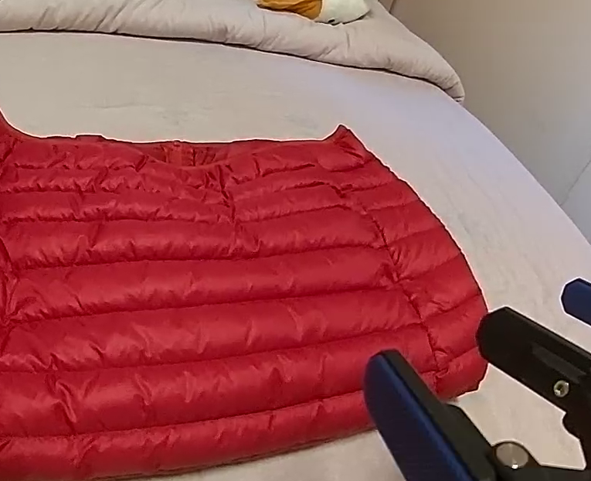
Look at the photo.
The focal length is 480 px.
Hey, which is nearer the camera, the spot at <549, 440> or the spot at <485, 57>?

The spot at <549, 440>

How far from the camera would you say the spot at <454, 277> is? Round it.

Approximately 0.36m

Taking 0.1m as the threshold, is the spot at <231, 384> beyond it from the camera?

Yes

